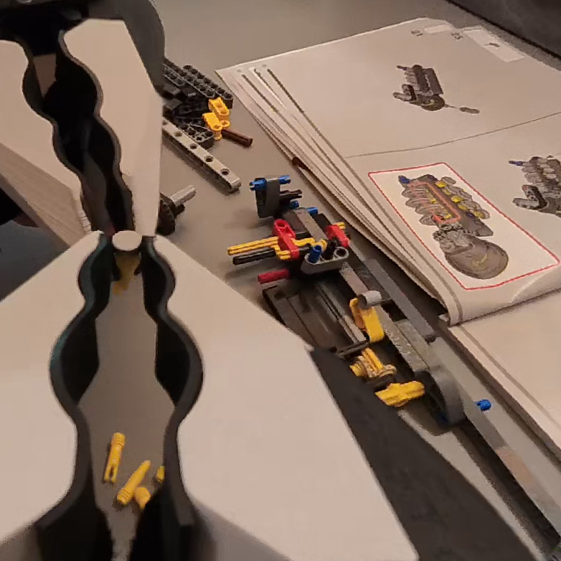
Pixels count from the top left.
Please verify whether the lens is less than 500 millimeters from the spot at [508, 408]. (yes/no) Yes.
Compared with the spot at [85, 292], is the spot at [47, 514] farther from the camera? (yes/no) No.
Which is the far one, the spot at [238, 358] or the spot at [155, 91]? spot at [155, 91]
